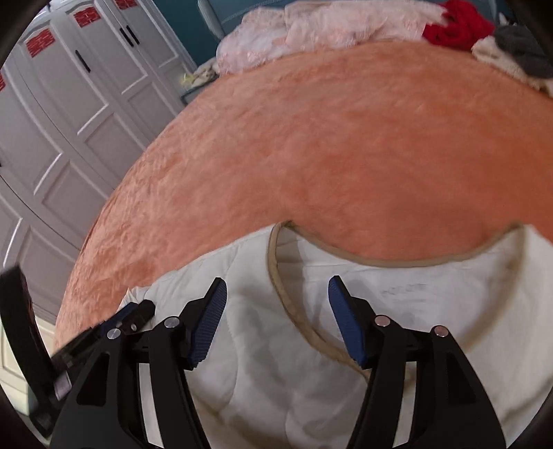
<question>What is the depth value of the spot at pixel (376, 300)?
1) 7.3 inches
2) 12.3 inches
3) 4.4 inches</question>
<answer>3</answer>
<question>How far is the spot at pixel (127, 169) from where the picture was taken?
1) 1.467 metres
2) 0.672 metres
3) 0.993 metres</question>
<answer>3</answer>
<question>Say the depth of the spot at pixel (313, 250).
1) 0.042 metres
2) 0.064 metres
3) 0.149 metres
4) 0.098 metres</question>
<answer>3</answer>
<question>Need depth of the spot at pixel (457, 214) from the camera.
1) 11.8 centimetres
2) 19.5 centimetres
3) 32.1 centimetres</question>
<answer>1</answer>
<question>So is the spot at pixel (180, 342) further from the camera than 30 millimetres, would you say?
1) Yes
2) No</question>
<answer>1</answer>
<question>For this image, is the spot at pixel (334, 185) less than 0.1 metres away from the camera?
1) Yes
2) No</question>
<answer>2</answer>
